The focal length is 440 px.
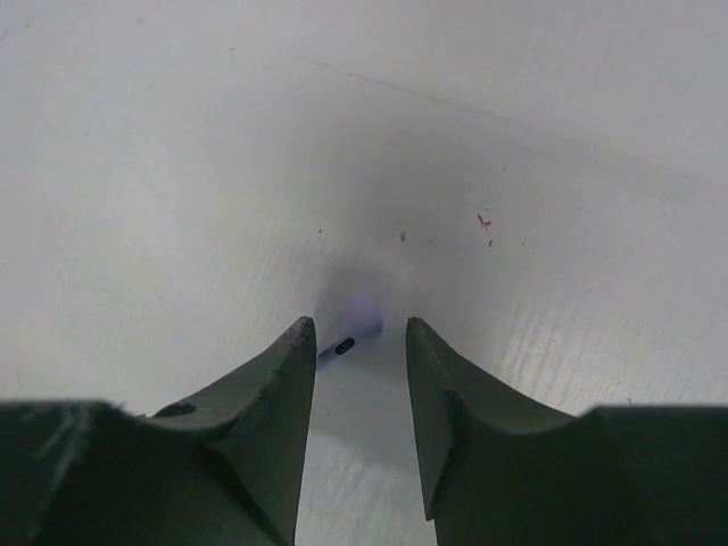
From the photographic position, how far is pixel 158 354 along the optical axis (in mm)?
168

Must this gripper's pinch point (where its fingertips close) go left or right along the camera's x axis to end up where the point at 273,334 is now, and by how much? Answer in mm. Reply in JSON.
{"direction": "left", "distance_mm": 32}

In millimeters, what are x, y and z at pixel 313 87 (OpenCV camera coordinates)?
(-19, -69, 160)

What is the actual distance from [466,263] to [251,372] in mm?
84

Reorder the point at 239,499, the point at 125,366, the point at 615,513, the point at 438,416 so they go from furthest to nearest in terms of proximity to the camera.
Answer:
the point at 125,366
the point at 438,416
the point at 239,499
the point at 615,513

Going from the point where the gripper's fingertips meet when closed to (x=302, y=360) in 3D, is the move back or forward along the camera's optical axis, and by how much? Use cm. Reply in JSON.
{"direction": "back", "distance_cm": 3.5}

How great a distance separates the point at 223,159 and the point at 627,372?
0.158 metres

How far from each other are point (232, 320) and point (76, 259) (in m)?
0.071

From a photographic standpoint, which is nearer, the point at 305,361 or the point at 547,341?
the point at 305,361

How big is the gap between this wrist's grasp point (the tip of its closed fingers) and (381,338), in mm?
9

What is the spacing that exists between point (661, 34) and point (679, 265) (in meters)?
0.074

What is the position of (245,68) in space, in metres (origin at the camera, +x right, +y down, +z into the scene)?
(-0.045, -0.078, 0.165)

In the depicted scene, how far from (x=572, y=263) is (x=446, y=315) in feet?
0.146

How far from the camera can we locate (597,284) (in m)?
0.143

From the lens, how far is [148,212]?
170mm

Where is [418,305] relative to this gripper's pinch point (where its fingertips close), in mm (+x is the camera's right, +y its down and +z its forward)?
(19, -8, 3)

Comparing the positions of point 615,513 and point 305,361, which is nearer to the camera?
point 615,513

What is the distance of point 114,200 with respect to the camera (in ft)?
0.567

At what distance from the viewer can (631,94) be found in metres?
0.142

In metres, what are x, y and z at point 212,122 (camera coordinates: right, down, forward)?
(-0.058, -0.058, 0.167)

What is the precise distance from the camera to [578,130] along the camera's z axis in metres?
0.145

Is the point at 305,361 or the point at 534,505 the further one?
the point at 305,361

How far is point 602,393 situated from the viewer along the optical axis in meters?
0.142

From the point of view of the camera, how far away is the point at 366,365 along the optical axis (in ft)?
0.508

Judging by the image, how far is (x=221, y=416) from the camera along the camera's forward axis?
7.0cm

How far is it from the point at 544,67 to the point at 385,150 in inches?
2.34

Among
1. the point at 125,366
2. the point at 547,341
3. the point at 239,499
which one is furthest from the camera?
the point at 125,366
